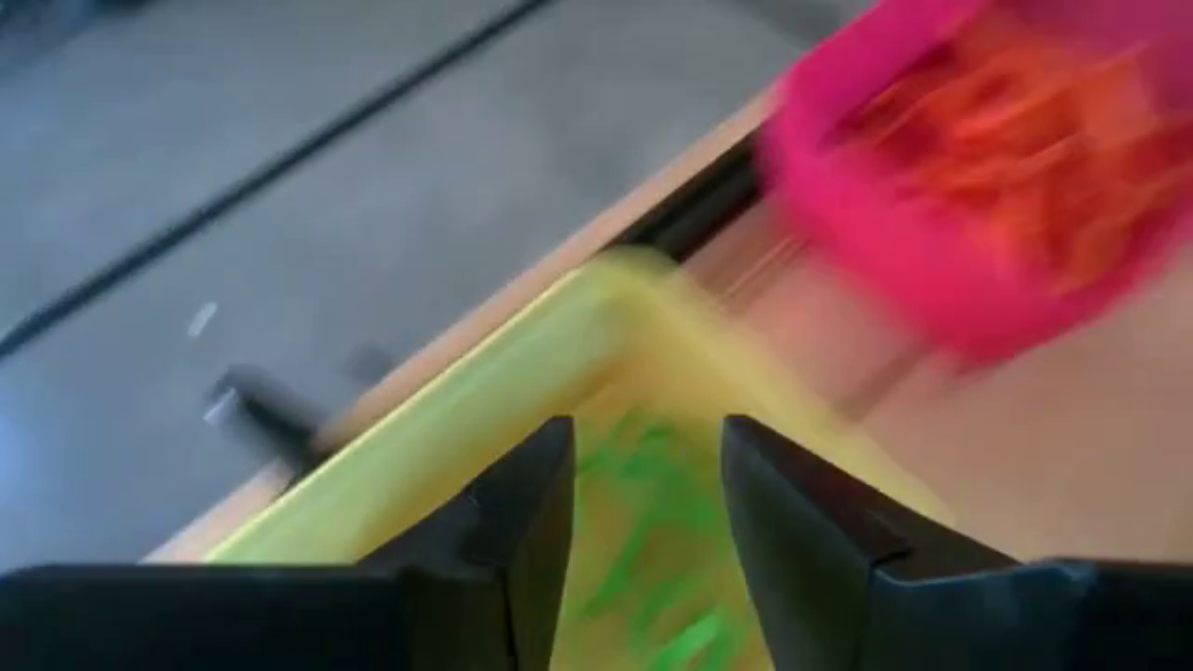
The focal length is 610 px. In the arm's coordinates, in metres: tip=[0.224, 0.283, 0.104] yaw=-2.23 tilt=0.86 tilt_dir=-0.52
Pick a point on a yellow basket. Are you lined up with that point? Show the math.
Yellow basket: at (619, 347)
Spot straight below the gripper: (682, 549)
Offset right in the picture ~ -0.018 m
Offset up in the picture ~ 0.067 m
Picture right, in the arm's axes = (cos(yaw), sin(yaw)) = (cos(-2.23), sin(-2.23)) = (-0.612, -0.790)
Picture up, in the arm's axes = (-sin(yaw), cos(yaw)) = (0.790, -0.612)
Move = offset right * picture right + offset up * picture up = -0.018 * (-0.612, -0.790) + 0.067 * (0.790, -0.612) = (0.064, -0.027) m
Goal = tip + move = (0.224, 0.283) + (0.064, -0.027) = (0.288, 0.256) m
Distance to move = sqrt(0.064**2 + (-0.027)**2) = 0.069 m
Lined up (within 0.02 m)? 0.069 >= 0.02, so no
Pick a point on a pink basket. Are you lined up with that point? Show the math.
Pink basket: at (988, 308)
Spot straight below the gripper: (682, 549)
Offset right in the picture ~ 0.101 m
Offset up in the picture ~ 0.062 m
Picture right, in the arm's axes = (cos(yaw), sin(yaw)) = (cos(-2.23), sin(-2.23)) = (-0.612, -0.790)
Picture up, in the arm's axes = (-sin(yaw), cos(yaw)) = (0.790, -0.612)
Move = offset right * picture right + offset up * picture up = 0.101 * (-0.612, -0.790) + 0.062 * (0.790, -0.612) = (-0.013, -0.118) m
Goal = tip + move = (0.224, 0.283) + (-0.013, -0.118) = (0.211, 0.165) m
Distance to move = sqrt((-0.013)**2 + (-0.118)**2) = 0.119 m
Lined up (within 0.02 m)? 0.119 >= 0.02, so no
